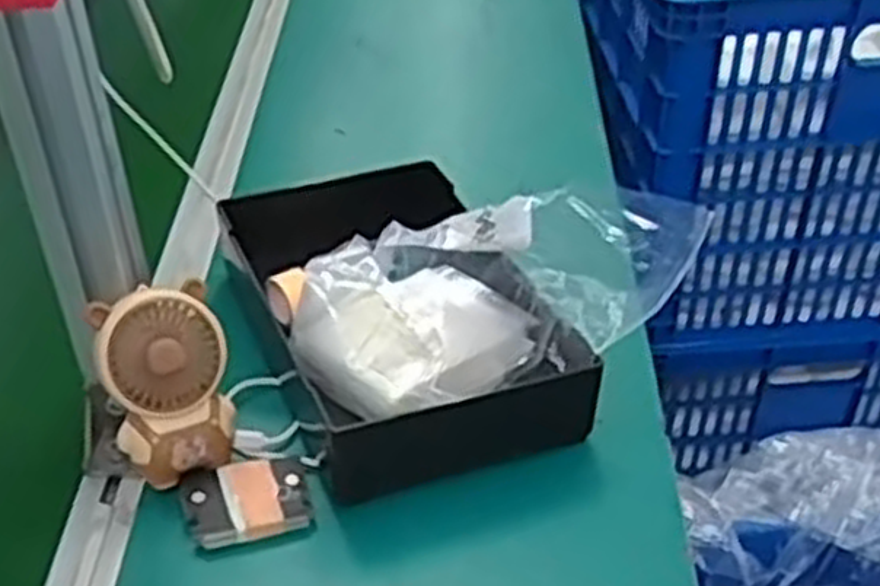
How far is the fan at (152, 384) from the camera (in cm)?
59.6
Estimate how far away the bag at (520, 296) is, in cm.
65.4
